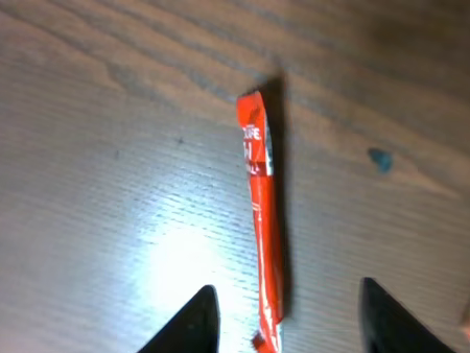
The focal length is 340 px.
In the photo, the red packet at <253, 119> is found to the left of the gripper.
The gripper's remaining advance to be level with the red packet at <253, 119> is 0.104 metres.
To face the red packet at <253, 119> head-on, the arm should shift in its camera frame up.
